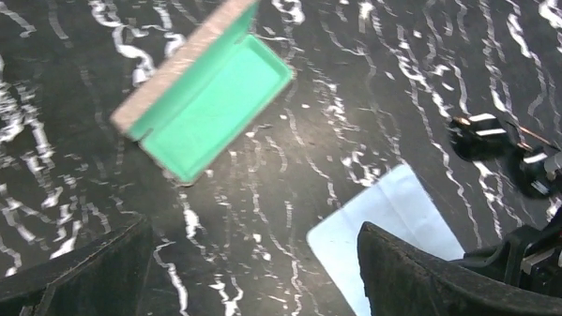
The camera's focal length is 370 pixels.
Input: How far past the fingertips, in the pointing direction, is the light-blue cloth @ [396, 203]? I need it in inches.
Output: roughly 6 inches
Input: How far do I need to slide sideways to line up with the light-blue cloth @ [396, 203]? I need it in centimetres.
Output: 15 centimetres to the right
